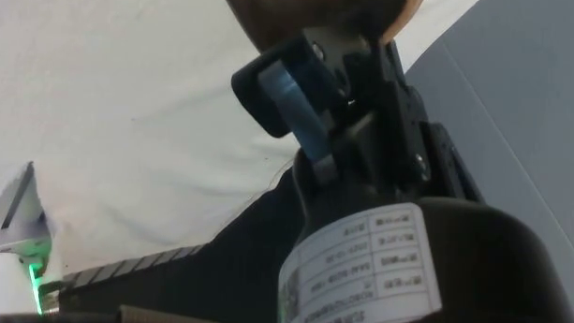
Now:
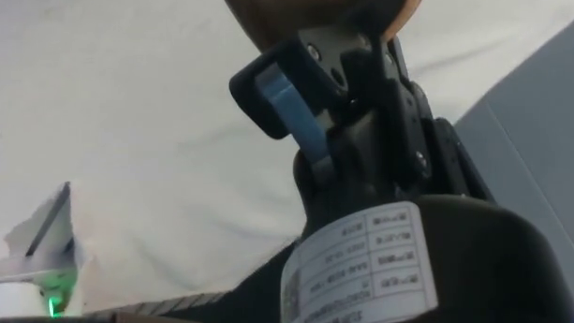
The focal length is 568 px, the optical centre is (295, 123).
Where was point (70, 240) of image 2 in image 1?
[41, 212]
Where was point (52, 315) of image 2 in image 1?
[34, 280]
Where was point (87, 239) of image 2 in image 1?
[57, 210]
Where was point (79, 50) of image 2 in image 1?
[22, 47]
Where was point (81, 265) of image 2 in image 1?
[54, 234]
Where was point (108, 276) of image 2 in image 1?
[84, 240]
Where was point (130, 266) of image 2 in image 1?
[105, 229]
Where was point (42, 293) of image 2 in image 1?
[22, 261]
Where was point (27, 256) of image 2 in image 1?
[3, 229]
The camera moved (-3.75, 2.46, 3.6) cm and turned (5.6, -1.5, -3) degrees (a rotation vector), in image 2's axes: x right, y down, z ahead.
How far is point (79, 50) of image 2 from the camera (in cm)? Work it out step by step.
In image 1: (22, 47)
Lens distortion: small
Without the rotation = (22, 47) rotated by (-5.6, 1.5, 3) degrees = (45, 90)
Shift in y = 90 − 50 = 40 px
Pixels from centre = 90 − 123 = -33 px
Depth = (focal length × move down − pixels from centre × move ahead) / shift = (568 × 2.46 − (-33) × 3.6) / 40 = (1397.28 − (-118.8)) / 40 = 1516.08 / 40 = 37.9 cm
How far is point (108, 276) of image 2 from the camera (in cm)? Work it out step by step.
In image 1: (84, 240)
Lens distortion: small
Without the rotation = (84, 240) rotated by (-5.6, 1.5, 3) degrees = (89, 287)
Shift in x = 89 − 108 = -19 px
Pixels from centre = 89 − 295 = -206 px
Depth = (focal length × move right − pixels from centre × move ahead) / shift = (568 × (-3.75) − (-206) × 3.6) / (-19) = (-2130 − (-741.6)) / (-19) = -1388.4 / (-19) = 73.1 cm
